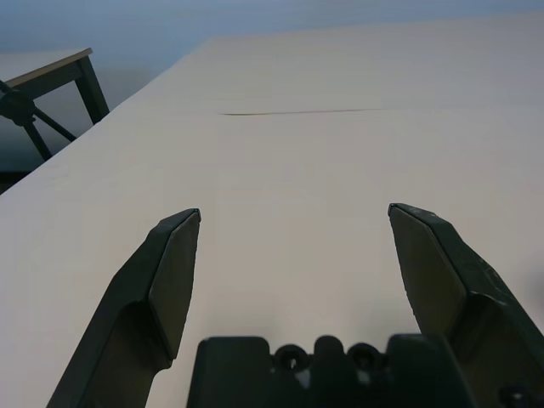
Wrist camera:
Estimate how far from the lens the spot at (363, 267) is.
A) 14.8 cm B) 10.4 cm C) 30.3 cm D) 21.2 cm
D)
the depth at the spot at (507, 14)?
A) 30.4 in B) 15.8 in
A)
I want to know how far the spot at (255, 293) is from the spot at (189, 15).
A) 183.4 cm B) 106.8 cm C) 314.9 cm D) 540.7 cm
B)
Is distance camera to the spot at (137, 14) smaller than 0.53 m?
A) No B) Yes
A)
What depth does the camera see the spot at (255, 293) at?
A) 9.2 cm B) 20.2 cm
B)
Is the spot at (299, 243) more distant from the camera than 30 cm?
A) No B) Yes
A)
